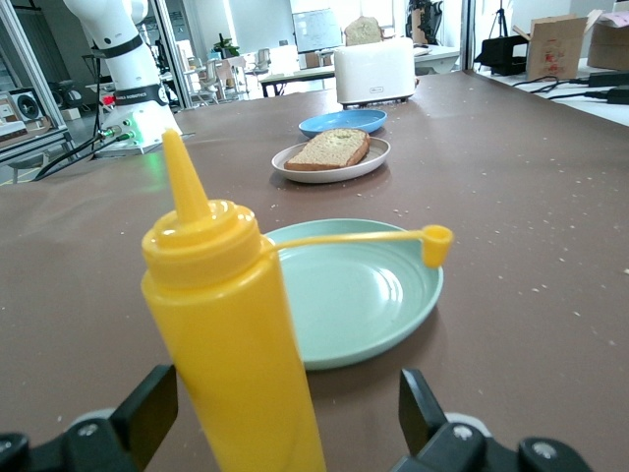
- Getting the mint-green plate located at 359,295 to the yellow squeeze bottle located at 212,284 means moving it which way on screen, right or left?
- Left.
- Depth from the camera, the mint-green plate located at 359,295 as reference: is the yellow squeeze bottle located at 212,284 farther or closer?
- Closer.
